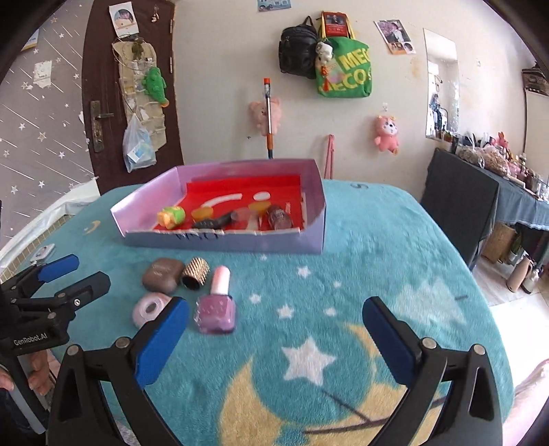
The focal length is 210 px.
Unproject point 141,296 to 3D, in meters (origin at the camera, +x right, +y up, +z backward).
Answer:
(-0.156, -0.068, -0.203)

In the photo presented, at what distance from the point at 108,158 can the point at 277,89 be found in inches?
40.50

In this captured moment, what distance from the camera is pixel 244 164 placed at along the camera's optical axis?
41.3 cm

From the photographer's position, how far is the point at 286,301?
0.652ft

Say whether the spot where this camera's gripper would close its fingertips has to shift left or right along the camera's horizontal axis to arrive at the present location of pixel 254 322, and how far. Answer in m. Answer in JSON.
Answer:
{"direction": "left", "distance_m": 0.020}

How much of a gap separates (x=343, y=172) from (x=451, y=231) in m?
0.800

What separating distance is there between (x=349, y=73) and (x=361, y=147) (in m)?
0.498

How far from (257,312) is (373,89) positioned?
1.393m

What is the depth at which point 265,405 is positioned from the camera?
0.376 ft

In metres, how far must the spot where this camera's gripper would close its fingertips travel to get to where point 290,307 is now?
0.071

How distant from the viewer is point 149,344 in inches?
2.51

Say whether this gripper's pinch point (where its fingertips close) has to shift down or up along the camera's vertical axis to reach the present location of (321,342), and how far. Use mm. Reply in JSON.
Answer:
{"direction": "down", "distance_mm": 51}

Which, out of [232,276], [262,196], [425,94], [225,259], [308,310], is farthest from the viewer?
[425,94]

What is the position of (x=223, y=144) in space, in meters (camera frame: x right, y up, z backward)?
(-0.350, 0.639, -1.314)

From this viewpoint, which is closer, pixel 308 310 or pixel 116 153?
pixel 308 310

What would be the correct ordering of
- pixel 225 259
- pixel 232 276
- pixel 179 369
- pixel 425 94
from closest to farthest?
pixel 179 369 → pixel 232 276 → pixel 225 259 → pixel 425 94

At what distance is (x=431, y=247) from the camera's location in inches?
9.76

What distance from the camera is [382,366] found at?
129 millimetres

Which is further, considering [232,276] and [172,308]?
[232,276]

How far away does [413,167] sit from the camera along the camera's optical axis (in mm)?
1177

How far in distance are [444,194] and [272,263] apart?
1.328 metres

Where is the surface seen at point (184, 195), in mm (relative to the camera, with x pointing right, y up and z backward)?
(-210, 100, -451)

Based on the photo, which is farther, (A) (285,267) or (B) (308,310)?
(A) (285,267)

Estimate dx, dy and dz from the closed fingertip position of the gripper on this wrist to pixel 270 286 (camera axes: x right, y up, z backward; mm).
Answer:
(-6, -14, -87)

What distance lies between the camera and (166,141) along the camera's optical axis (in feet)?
3.831

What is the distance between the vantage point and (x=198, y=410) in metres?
0.108

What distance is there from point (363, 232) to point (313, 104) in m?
1.136
